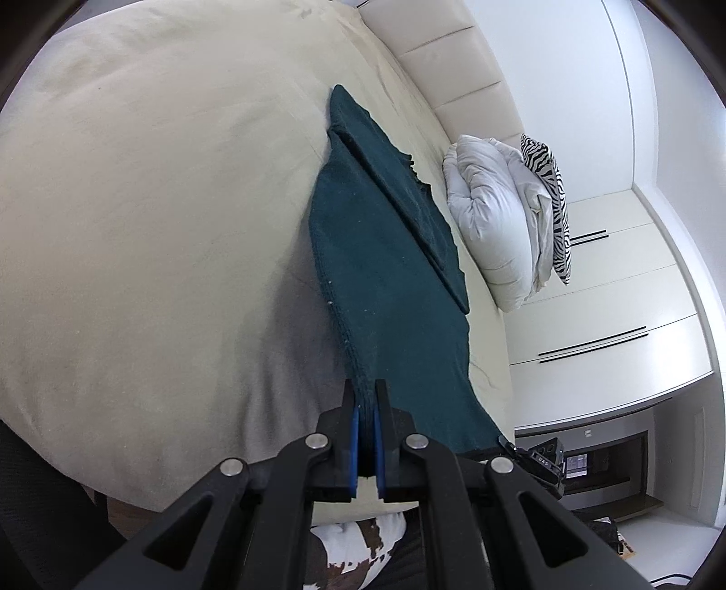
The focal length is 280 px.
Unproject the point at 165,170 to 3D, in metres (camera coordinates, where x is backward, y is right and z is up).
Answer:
(-0.113, -0.113, 0.082)

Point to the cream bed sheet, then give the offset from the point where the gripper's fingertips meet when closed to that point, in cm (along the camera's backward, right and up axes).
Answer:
(159, 204), offset (2.0, -10.9, 9.3)

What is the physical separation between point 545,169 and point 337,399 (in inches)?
38.53

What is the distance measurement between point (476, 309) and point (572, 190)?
234.9 centimetres

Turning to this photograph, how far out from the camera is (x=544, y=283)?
1059 mm

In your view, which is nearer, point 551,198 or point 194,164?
point 194,164

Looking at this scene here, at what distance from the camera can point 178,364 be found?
0.110 metres

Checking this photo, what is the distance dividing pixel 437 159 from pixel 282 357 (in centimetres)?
111.7

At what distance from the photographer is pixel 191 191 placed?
0.128 meters

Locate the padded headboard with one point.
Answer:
[454, 68]

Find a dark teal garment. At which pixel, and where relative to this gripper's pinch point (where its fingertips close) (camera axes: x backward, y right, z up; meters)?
(386, 272), offset (-0.168, 0.025, 0.080)

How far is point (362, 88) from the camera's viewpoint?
44.4 cm

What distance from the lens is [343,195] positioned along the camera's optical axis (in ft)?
0.866

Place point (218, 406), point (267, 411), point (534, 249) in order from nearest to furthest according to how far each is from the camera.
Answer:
point (218, 406), point (267, 411), point (534, 249)

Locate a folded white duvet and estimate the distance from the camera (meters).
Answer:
(490, 218), 0.761 meters

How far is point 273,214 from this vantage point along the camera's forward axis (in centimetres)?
18.4

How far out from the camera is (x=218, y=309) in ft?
0.444

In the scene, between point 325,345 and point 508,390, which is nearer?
point 325,345

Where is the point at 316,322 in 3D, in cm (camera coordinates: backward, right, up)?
(-20.1, -3.4, -0.5)

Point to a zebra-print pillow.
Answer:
(557, 200)

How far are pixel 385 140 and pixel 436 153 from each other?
758 millimetres

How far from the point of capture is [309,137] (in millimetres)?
241
